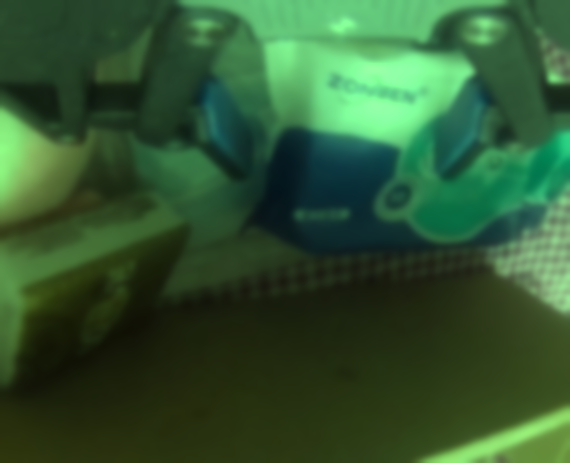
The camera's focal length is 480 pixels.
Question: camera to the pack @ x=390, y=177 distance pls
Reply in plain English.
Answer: From the viewpoint of this photo, the pack @ x=390, y=177 is 14.5 cm away.

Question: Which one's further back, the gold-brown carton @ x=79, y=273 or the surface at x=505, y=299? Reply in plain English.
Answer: Of the two, the gold-brown carton @ x=79, y=273 and the surface at x=505, y=299, the farther is the surface at x=505, y=299.

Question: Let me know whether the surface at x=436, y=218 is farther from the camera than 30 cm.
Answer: No

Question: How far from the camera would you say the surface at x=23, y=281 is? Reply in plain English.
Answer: Along the camera's viewing axis, the surface at x=23, y=281 is 11.2 cm out.

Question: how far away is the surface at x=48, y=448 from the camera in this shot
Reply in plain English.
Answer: Relative to the camera, the surface at x=48, y=448 sits at a depth of 12.4 cm.

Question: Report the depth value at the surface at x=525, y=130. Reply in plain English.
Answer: The range from the camera to the surface at x=525, y=130 is 8.4 cm.

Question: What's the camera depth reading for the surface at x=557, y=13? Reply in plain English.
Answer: The camera sees the surface at x=557, y=13 at a depth of 5.1 cm.

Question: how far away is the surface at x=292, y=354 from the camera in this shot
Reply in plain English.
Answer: The distance from the camera to the surface at x=292, y=354 is 17.9 cm.

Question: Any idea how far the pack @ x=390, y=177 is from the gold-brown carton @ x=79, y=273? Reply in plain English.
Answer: The actual distance between the pack @ x=390, y=177 and the gold-brown carton @ x=79, y=273 is close to 9.6 cm.

